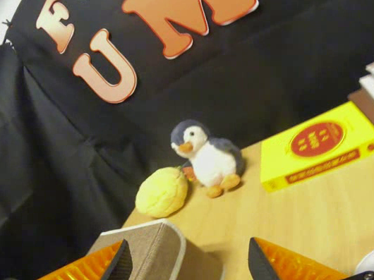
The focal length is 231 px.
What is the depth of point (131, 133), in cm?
100.5
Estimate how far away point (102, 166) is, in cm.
113.9
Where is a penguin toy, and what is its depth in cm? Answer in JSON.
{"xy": [208, 157], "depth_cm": 57.9}
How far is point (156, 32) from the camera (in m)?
0.67
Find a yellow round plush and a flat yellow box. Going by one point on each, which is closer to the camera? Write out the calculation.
Yellow round plush: at (162, 192), depth ≈ 62.1 cm
Flat yellow box: at (317, 153), depth ≈ 41.7 cm
Depths: 41.7 < 62.1
Closer to the camera: flat yellow box
